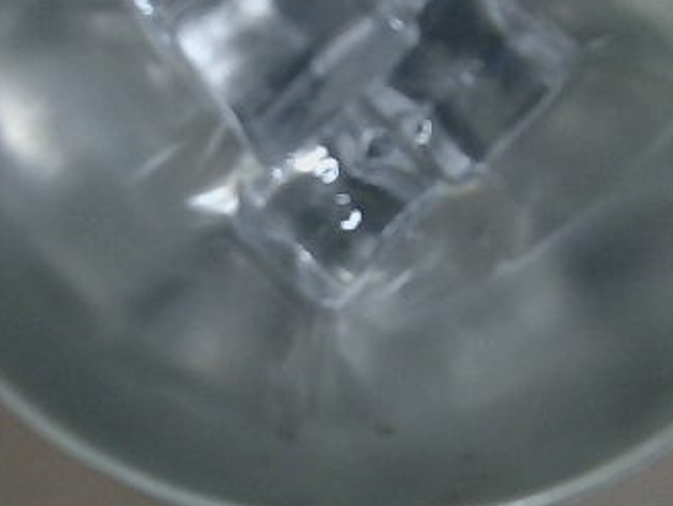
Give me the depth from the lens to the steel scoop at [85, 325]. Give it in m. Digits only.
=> 0.106
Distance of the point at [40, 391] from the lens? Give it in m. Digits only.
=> 0.099
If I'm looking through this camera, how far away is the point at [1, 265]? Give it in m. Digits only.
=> 0.104
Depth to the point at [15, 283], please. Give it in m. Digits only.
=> 0.104
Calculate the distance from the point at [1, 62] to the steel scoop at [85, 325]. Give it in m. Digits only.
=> 0.033
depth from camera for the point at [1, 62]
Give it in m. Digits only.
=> 0.112
